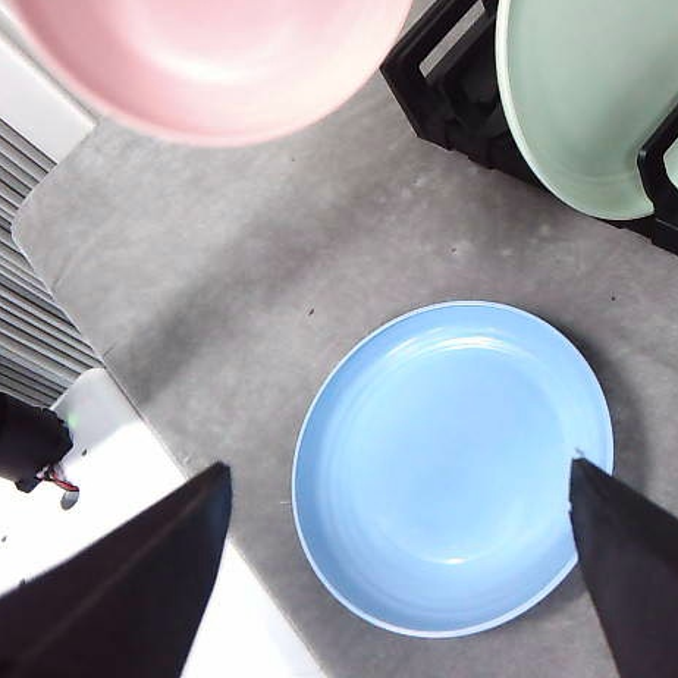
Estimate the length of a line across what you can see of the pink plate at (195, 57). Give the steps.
Real size ≈ 13.9 cm
Opposite edges: (46, 59), (380, 59)
Size in pixels = 380 - 46 = 334 px
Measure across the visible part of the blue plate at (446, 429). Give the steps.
Real size ≈ 19.4 cm
Opposite edges: (387, 629), (510, 307)
Size in pixels = sqrt((510 - 387)^2 + (629 - 307)^2) = 345 px
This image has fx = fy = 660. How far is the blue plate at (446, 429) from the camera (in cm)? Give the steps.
Distance = focal length * real size / size in pixels = 660 * 19.4 / 345 = 37.1 cm
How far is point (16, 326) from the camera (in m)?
1.55
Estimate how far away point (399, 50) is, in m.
0.49
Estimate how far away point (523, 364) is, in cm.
40.0
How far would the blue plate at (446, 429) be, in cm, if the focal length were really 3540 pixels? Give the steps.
Distance = focal length * real size / size in pixels = 3540 * 19.4 / 345 = 199.1 cm
